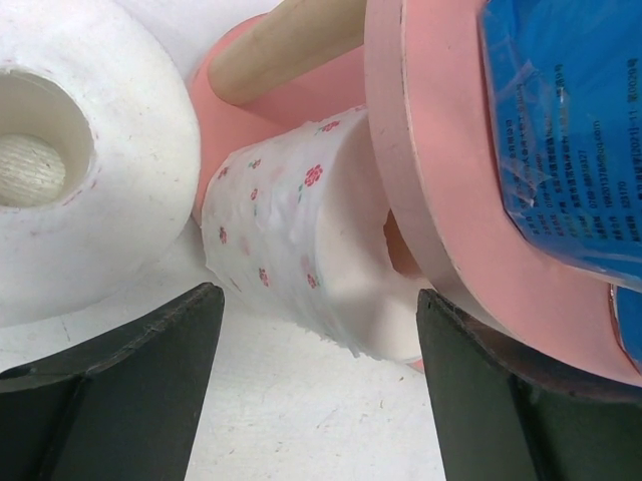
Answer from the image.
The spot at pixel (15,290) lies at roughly 5.1 in from the camera.
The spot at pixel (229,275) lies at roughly 9.2 in from the camera.
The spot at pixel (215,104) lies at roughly 9.7 in from the camera.
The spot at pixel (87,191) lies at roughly 5.5 in from the camera.
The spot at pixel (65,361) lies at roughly 3.2 in from the camera.
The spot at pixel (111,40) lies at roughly 5.5 in from the camera.
